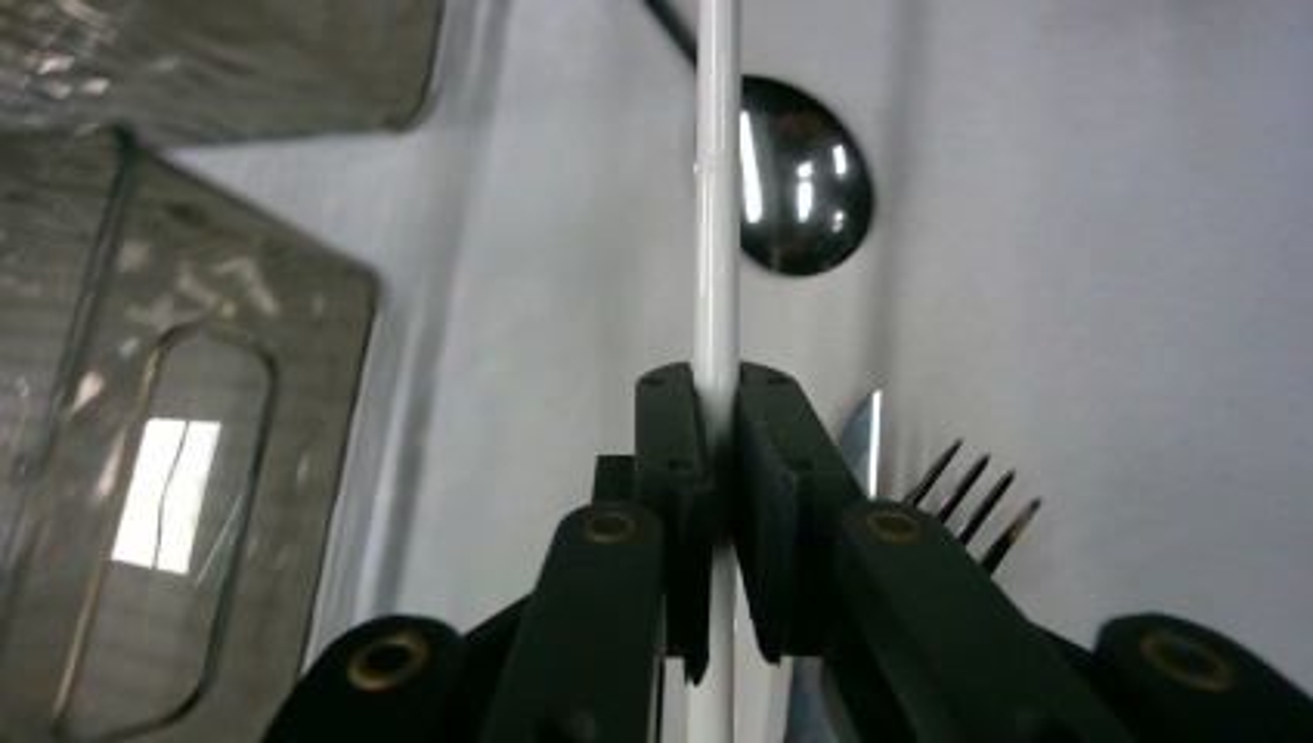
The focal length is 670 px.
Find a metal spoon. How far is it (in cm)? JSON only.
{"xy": [809, 193], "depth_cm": 16.0}
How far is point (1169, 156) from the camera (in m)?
0.145
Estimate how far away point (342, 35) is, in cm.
17.3
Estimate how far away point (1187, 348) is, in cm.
13.6
